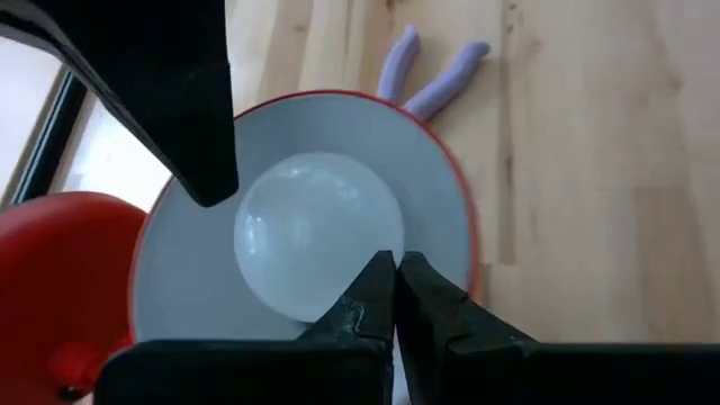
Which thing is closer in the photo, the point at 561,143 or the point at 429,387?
the point at 429,387

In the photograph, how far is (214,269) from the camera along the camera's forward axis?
13.3 cm

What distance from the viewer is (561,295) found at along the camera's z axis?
0.209 metres

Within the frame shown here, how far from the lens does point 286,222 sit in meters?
0.130

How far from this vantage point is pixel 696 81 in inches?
8.74

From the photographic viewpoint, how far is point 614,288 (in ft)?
0.660

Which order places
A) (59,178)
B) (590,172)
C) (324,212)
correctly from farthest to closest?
(59,178) > (590,172) > (324,212)

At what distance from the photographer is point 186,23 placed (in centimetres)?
9.4

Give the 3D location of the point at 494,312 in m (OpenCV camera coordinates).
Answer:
(0.079, 0.064, 0.218)

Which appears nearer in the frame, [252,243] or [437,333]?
[437,333]

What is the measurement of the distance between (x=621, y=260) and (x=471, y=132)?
12.2cm

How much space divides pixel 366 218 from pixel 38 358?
23.7cm

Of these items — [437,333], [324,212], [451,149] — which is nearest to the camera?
[437,333]

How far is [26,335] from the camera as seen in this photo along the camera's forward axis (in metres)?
0.210

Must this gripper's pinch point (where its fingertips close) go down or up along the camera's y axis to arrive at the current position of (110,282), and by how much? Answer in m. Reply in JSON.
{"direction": "down", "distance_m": 0.033}

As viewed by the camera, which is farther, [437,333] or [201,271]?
[201,271]

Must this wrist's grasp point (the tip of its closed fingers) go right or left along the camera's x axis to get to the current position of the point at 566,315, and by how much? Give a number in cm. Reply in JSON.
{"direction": "right", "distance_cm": 10.5}

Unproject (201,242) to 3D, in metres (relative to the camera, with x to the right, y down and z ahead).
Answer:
(-0.060, 0.014, 0.136)

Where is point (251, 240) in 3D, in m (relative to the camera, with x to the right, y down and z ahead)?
(-0.040, 0.012, 0.131)

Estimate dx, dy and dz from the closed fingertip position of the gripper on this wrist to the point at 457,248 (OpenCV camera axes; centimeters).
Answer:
(2.0, -0.6, 0.5)

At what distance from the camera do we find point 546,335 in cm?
20.5

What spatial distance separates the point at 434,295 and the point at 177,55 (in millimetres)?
88

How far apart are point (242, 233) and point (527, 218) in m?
0.176

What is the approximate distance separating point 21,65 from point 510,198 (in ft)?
2.572

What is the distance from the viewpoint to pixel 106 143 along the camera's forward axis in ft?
1.357

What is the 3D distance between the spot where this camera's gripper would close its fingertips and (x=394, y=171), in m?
0.036

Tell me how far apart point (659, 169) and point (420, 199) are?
18.2 cm
